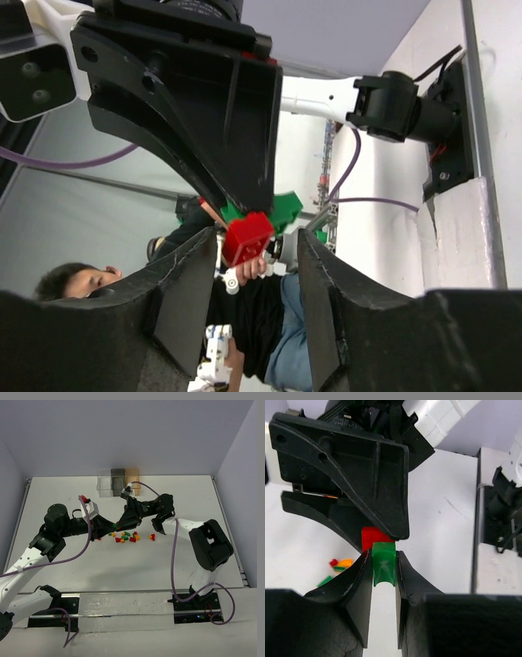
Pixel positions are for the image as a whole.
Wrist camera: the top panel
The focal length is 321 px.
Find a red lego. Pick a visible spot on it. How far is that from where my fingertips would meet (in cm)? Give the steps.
Where the fingertips would meet: pixel (255, 234), depth: about 14.9 cm
Red lego: pixel (246, 235), depth: about 12.4 cm
Forward = object depth - fingertip depth = 12.4 - 14.9 = -2.5 cm
Right of the fingertips: about -0.3 cm
Down from the fingertips: about -0.2 cm
Distance = sqrt(forward^2 + right^2 + down^2) = sqrt((-2.5)^2 + (-0.3)^2 + (-0.2)^2) = 2.5 cm
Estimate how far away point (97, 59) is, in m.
0.153
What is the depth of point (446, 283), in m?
0.415
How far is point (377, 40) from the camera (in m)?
0.706
